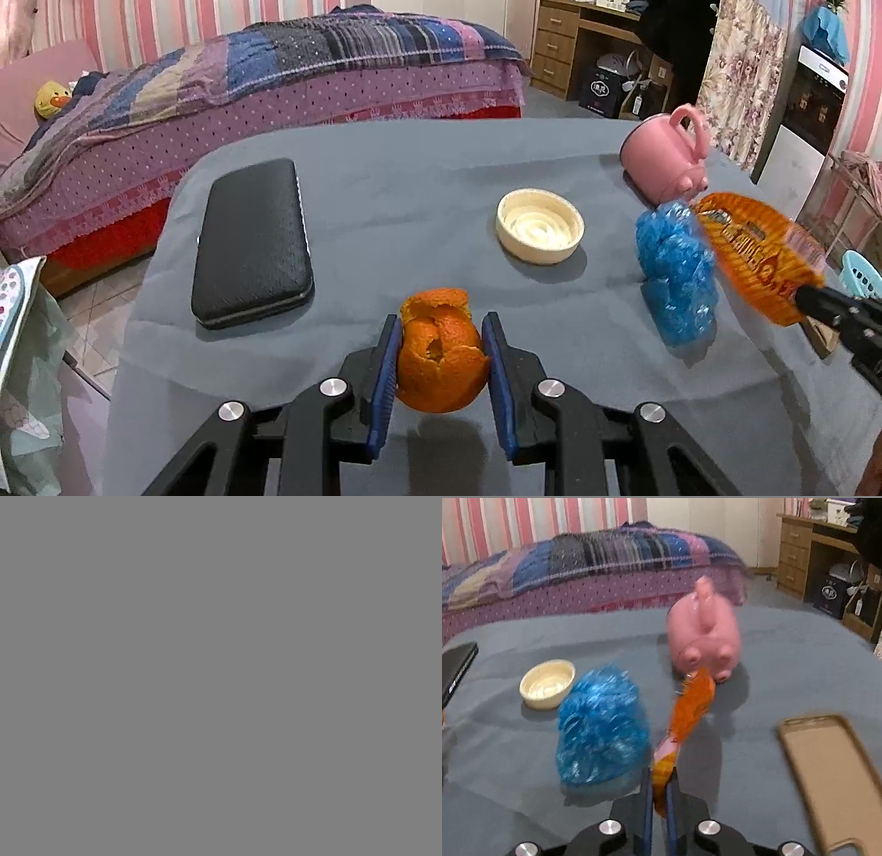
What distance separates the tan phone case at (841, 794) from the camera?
6.0 inches.

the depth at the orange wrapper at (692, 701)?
4.9 inches.

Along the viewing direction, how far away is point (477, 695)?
10.7 inches.

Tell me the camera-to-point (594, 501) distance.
95.4 inches.

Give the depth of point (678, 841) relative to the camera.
2.8 inches.

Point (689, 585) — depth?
45.4 inches.

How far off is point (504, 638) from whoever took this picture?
15.0 inches.

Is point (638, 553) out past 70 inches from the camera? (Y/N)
N.

